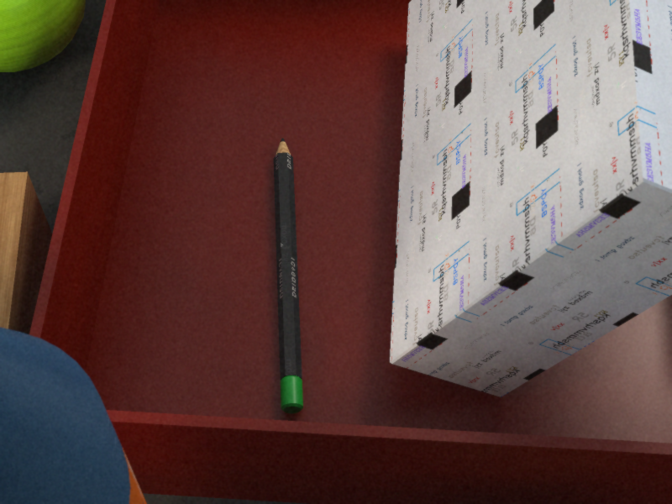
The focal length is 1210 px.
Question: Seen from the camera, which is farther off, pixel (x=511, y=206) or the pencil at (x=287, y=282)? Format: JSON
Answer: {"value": "pencil at (x=287, y=282)"}

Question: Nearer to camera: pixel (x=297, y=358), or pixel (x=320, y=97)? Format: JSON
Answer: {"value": "pixel (x=297, y=358)"}

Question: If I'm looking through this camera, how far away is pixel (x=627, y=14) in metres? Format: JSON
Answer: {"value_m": 0.422}

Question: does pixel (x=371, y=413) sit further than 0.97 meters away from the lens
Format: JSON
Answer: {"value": false}

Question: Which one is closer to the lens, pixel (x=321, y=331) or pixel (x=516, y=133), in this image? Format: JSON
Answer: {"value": "pixel (x=516, y=133)"}

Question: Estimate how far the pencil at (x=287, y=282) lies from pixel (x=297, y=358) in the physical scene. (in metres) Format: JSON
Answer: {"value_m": 0.038}

